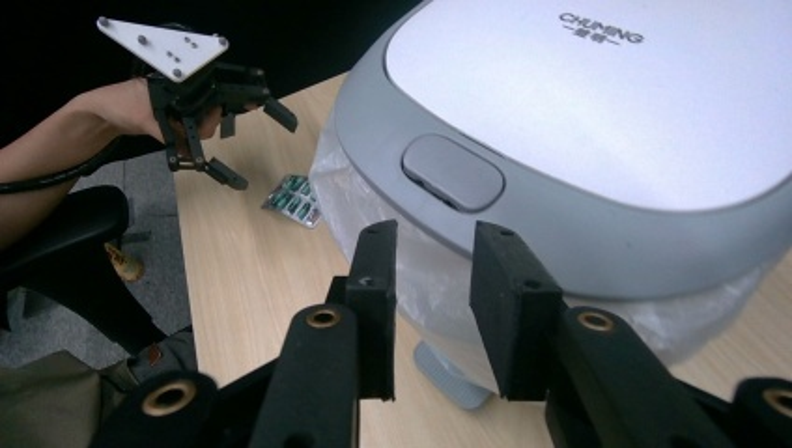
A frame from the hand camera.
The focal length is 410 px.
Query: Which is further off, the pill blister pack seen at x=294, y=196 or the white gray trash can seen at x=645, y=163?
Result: the pill blister pack
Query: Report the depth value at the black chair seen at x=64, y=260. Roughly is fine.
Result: about 46 cm
